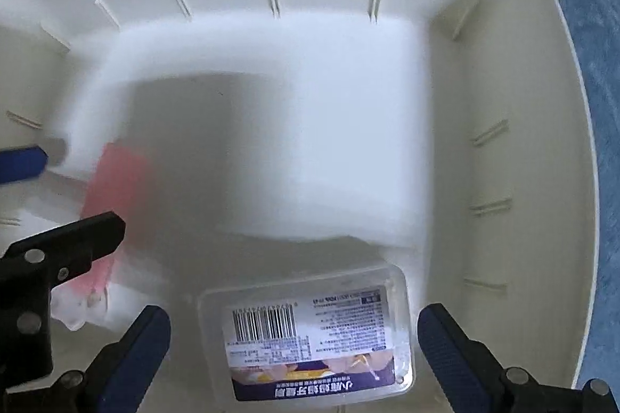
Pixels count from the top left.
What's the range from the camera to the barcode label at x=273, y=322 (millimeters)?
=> 123 millimeters
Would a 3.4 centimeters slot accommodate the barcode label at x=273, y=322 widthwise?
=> yes
